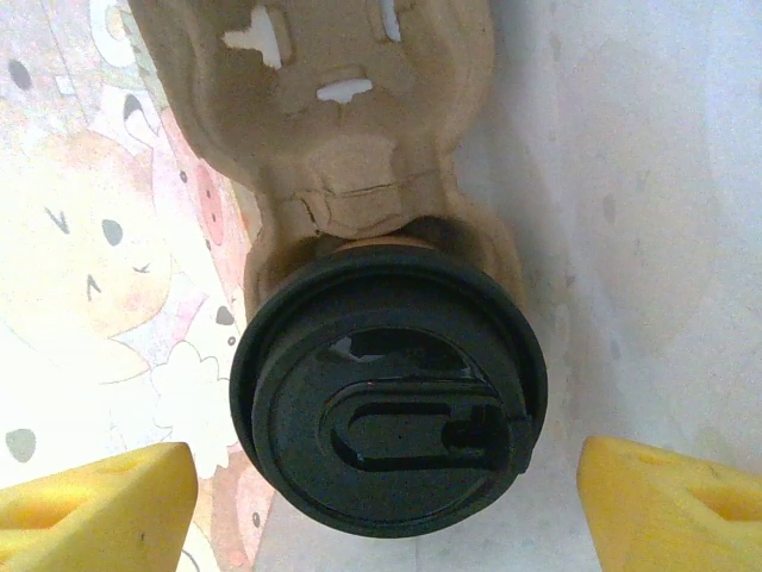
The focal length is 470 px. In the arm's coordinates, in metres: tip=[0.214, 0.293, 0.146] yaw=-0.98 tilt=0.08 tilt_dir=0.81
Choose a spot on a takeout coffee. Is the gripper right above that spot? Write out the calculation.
Takeout coffee: at (387, 399)
Going straight down, the gripper lands at: (388, 401)
Error right in the image: about -0.001 m
Error up in the image: about 0.001 m
Image right, in the arm's axes = (cos(yaw), sin(yaw)) = (cos(-0.98), sin(-0.98)) = (0.557, -0.830)
Image up, in the arm's axes = (-sin(yaw), cos(yaw)) = (0.830, 0.557)
Move = error right * image right + error up * image up = -0.001 * (0.557, -0.830) + 0.001 * (0.830, 0.557) = (0.000, 0.001) m
Goal = tip + move = (0.214, 0.293) + (0.000, 0.001) = (0.214, 0.294) m
Distance to move = sqrt(0.000^2 + 0.001^2) = 0.001 m
Lined up (within 0.02 m)? 0.001 < 0.02, so yes
